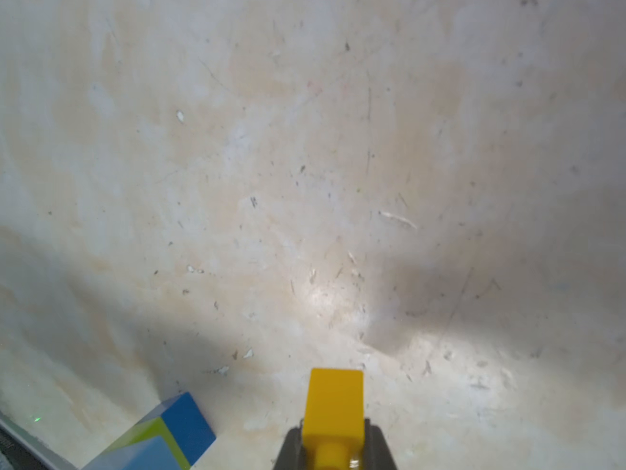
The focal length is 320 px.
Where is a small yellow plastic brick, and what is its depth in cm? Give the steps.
Position in the image: (334, 417)
Edges: (302, 441), (363, 441)
Apparent size = 363 − 302 = 61 px
Physical size ≈ 1.5 cm
Distance from the camera = focal length × physical size / apparent size = 320 × 1.5 / 61 = 7.9 cm
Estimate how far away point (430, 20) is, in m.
0.09
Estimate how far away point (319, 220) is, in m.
0.12
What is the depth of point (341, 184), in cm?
11.7
